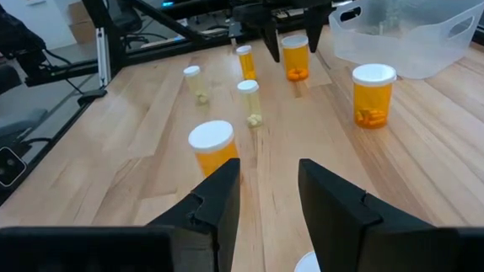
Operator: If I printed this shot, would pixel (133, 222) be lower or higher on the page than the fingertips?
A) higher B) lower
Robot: B
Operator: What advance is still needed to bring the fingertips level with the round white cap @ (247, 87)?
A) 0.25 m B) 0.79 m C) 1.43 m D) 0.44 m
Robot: A
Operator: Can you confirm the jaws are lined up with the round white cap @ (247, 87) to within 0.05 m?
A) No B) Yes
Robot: B
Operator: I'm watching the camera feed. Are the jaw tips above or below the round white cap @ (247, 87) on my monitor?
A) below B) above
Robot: A
